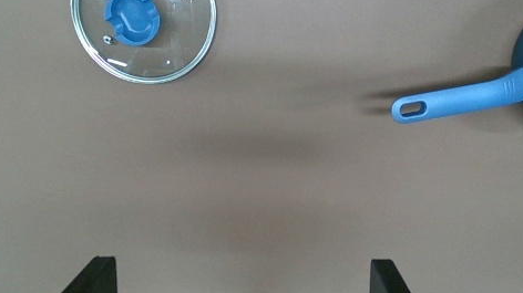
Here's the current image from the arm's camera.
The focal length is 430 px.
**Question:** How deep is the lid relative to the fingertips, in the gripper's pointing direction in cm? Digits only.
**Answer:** 31.2

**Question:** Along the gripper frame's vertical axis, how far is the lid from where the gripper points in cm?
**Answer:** up 14.8

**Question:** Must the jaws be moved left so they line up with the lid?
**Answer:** Yes.

